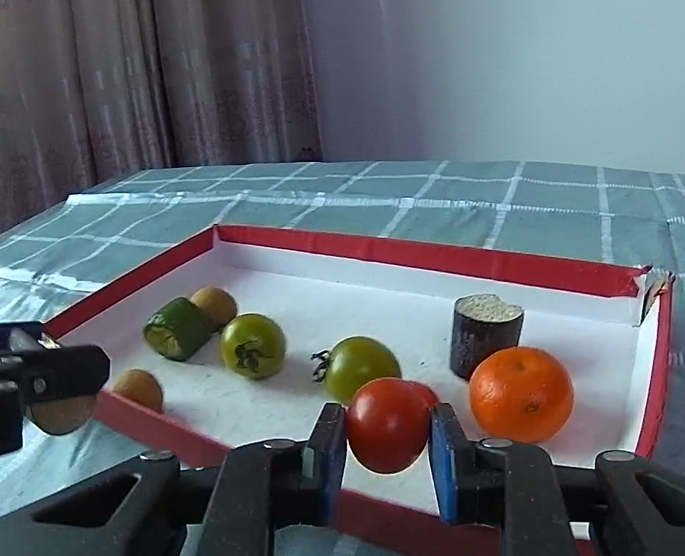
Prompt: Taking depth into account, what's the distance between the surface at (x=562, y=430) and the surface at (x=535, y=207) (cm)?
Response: 29.8 cm

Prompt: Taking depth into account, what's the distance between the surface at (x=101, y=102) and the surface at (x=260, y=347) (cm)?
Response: 85.4 cm

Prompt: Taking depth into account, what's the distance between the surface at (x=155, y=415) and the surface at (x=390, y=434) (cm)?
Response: 12.9 cm

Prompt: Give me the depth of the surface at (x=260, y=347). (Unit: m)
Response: 0.280 m

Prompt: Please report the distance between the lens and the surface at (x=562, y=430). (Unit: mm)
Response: 226 mm

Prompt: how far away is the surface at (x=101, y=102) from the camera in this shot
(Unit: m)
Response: 0.938 m

